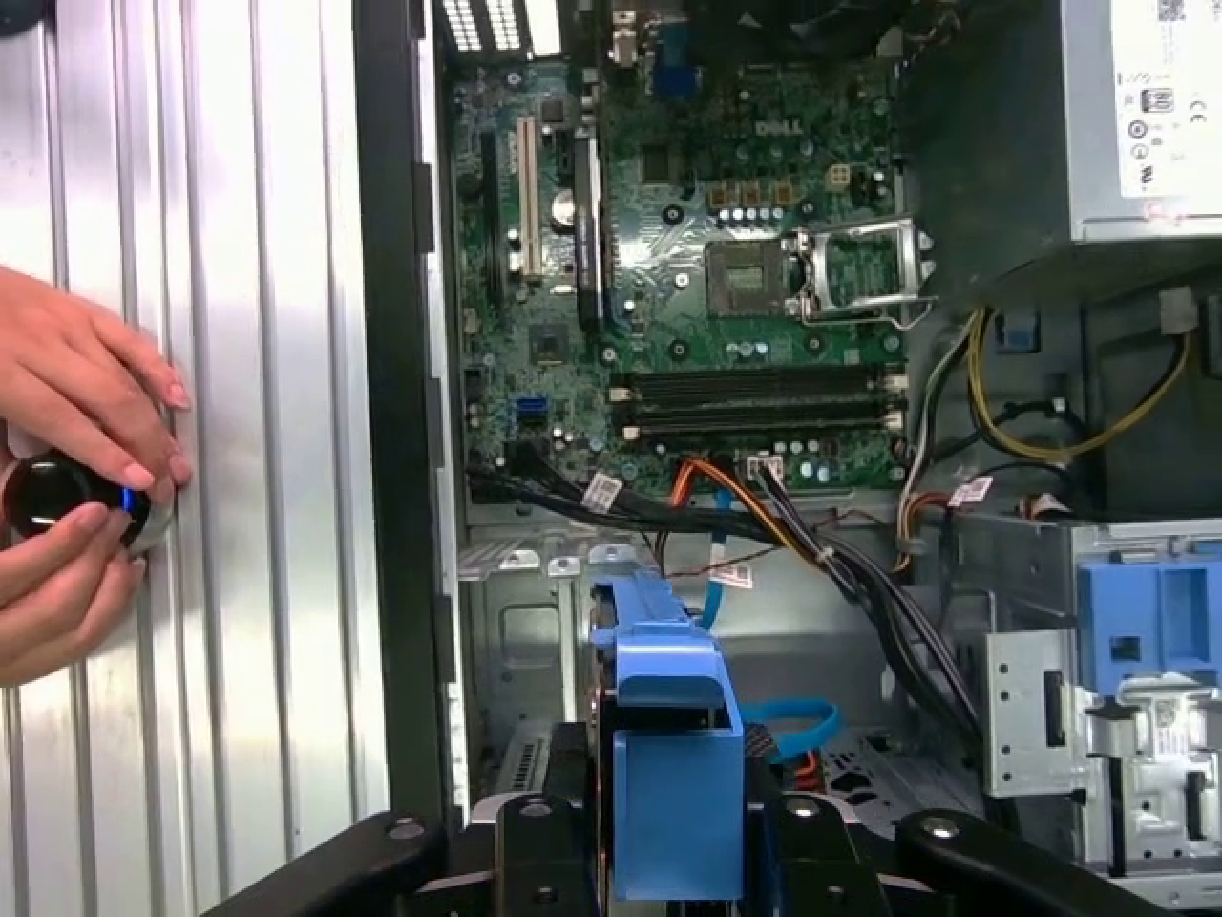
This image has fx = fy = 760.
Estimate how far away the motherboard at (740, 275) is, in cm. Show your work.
True span ≈ 24.3 cm
Edge pixels: (459, 283), (897, 271)
Span in pixels = √((897 − 459)² + (283 − 271)²) = 438 px
Distance = focal length × true span / span in pixels = 760 × 24.3 / 438 = 42.2 cm
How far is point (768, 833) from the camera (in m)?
0.11
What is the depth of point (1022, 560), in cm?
31.1
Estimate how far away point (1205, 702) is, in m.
0.28
